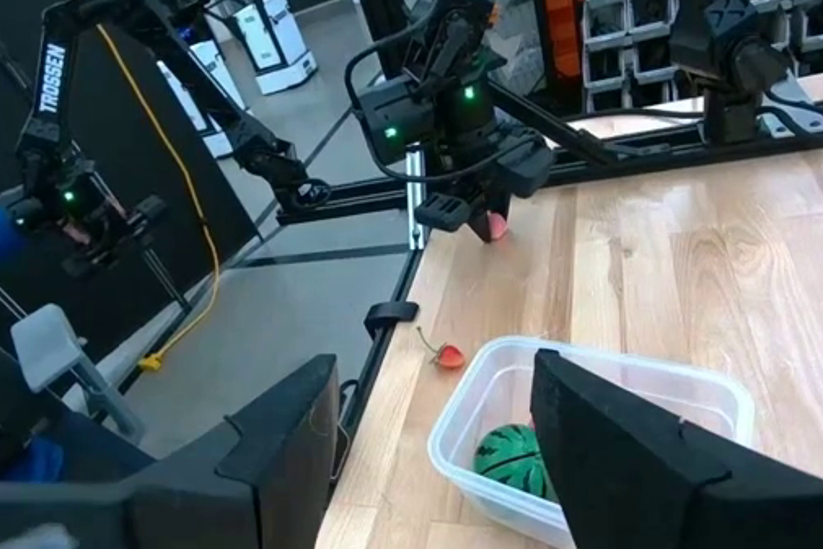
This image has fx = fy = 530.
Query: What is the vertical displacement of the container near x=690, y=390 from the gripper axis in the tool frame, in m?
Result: down 0.118
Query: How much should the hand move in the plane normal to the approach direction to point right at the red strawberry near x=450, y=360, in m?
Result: right 0.054 and down 0.187
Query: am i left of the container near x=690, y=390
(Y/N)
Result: Y
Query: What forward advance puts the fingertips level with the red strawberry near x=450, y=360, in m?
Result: 0.346
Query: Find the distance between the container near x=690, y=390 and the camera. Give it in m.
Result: 0.321
